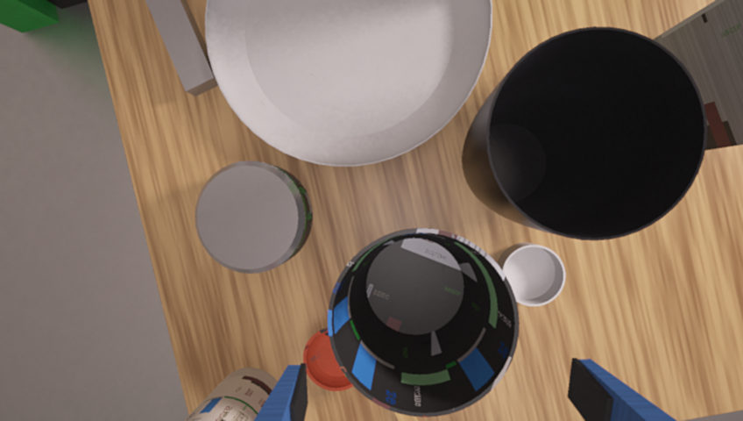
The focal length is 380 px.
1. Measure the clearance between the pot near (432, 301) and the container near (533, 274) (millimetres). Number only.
21
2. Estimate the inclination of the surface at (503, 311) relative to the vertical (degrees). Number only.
6
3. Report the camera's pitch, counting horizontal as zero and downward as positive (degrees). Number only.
86
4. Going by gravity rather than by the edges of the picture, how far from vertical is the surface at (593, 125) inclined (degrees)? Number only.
6
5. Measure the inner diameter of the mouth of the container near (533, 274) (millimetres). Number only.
43
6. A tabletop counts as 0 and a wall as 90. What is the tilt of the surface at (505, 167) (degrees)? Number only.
0
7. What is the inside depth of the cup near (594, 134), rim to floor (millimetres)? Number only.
136
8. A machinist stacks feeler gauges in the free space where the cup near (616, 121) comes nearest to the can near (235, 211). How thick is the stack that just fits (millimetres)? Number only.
118
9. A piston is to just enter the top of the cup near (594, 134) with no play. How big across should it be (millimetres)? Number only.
89
